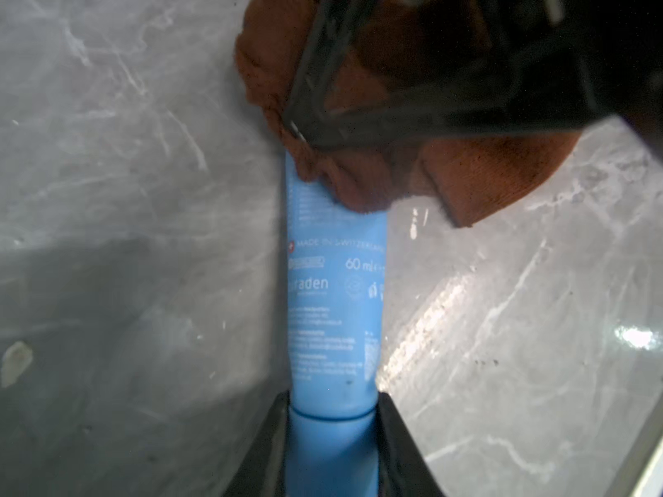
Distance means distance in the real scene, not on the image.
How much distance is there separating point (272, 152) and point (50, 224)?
0.082m

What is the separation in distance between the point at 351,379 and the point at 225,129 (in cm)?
10.1

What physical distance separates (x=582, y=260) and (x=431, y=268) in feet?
0.241

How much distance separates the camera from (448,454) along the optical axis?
104 millimetres

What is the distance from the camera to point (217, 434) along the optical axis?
97mm

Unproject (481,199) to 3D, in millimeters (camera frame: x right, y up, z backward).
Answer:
(61, 19, -111)

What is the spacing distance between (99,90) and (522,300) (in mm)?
189

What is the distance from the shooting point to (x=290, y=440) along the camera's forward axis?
0.289ft

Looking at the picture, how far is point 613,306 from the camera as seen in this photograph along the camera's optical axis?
12.0 centimetres

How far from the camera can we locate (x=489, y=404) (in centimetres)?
10.8

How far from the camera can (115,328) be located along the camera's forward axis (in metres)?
0.099

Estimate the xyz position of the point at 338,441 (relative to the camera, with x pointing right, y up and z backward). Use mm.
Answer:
(2, -55, -84)

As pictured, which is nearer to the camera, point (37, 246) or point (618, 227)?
point (37, 246)

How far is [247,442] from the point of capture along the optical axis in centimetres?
9.8

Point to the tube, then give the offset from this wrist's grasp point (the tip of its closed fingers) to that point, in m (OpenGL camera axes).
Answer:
[333, 301], offset (-0.002, 0.035, 0.005)

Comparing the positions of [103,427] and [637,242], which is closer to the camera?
[103,427]

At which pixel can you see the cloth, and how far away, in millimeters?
(490, 177), 108 millimeters

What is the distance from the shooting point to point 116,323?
0.099 meters
